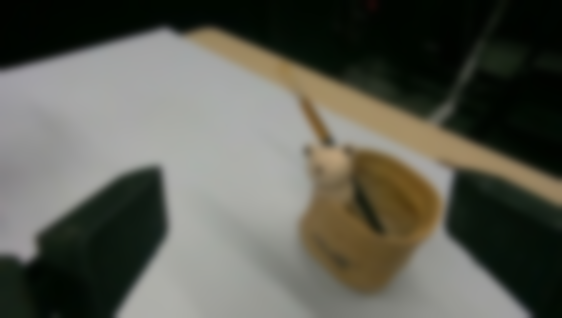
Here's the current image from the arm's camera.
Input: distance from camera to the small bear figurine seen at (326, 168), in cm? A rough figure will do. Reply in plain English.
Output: 16 centimetres.
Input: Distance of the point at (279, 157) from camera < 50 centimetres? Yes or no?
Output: yes
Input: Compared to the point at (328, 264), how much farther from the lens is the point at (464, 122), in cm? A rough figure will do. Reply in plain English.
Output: Just about 128 centimetres.
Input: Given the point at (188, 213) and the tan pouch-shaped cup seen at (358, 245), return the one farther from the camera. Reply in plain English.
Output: That's the point at (188, 213).
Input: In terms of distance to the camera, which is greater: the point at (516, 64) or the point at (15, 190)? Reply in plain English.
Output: The more distant is the point at (516, 64).
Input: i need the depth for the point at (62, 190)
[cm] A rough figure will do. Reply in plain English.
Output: Maybe 27 centimetres.
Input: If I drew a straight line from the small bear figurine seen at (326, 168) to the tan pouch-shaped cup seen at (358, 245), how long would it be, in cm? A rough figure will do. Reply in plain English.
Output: Roughly 5 centimetres.
